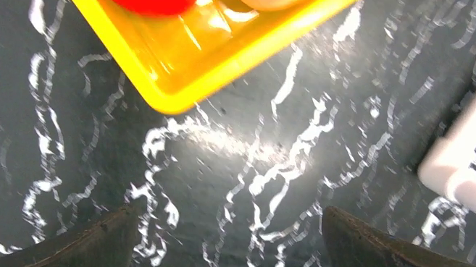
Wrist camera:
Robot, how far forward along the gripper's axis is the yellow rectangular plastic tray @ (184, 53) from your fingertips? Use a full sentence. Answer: Ignoring sideways offset, the yellow rectangular plastic tray is ahead of the fingertips along the tool axis by 150mm.
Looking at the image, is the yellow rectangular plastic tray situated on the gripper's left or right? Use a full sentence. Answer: To bring the tool in line with the yellow rectangular plastic tray, nudge it left.
